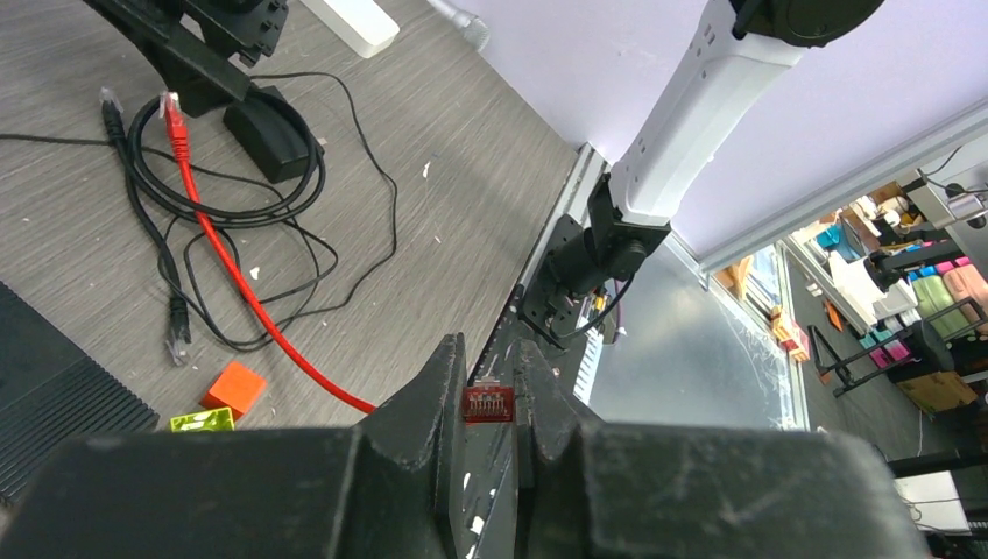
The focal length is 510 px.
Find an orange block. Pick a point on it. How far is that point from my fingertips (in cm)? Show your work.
Where the fingertips would meet: at (485, 343), depth ≈ 14.9 cm
Orange block: at (238, 387), depth ≈ 30.9 cm
Ahead = object depth - fingertip depth = 30.9 - 14.9 = 16.0 cm
Right of the fingertips ≈ -15.5 cm
Down from the fingertips ≈ 4.7 cm
Distance = √(ahead² + right² + down²) = √(16.0² + (-15.5)² + 4.7²) = 22.8 cm
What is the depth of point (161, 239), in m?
0.339
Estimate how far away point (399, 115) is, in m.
0.559
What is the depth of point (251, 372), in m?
0.317
